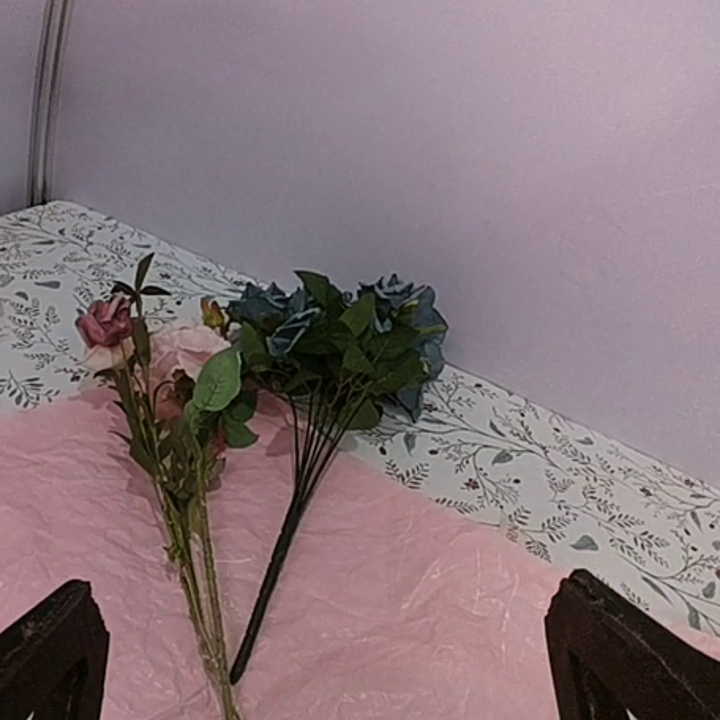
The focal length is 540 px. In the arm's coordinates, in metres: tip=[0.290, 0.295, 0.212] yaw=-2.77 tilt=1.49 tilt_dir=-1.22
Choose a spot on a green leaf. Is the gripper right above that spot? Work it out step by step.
Green leaf: at (217, 387)
Going straight down, the gripper lands: below the picture
Offset right in the picture ≈ -0.045 m
Offset up in the picture ≈ 0.267 m
Picture right, in the arm's axes = (cos(yaw), sin(yaw)) = (cos(-2.77), sin(-2.77)) = (-0.932, -0.363)
Picture up, in the arm's axes = (-sin(yaw), cos(yaw)) = (0.363, -0.932)
Move = offset right · picture right + offset up · picture up = -0.045 · (-0.932, -0.363) + 0.267 · (0.363, -0.932) = (0.139, -0.233) m
Target = tip + move = (0.290, 0.295) + (0.139, -0.233) = (0.429, 0.062) m
Length of the move = √(0.139² + (-0.233)²) = 0.271 m
Lined up (within 0.02 m)? 0.271 ≥ 0.02, so no
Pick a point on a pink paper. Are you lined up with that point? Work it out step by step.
Pink paper: at (406, 613)
Going straight down, the gripper lands: below the picture
Offset right in the picture ≈ 0.098 m
Offset up in the picture ≈ 0.126 m
Picture right, in the arm's axes = (cos(yaw), sin(yaw)) = (cos(-2.77), sin(-2.77)) = (-0.932, -0.363)
Picture up, in the arm's axes = (-sin(yaw), cos(yaw)) = (0.363, -0.932)
Move = offset right · picture right + offset up · picture up = 0.098 · (-0.932, -0.363) + 0.126 · (0.363, -0.932) = (-0.046, -0.153) m
Target = tip + move = (0.290, 0.295) + (-0.046, -0.153) = (0.244, 0.142) m
Length of the move = √((-0.046)² + (-0.153)²) = 0.160 m
Lined up (within 0.02 m)? 0.160 ≥ 0.02, so no
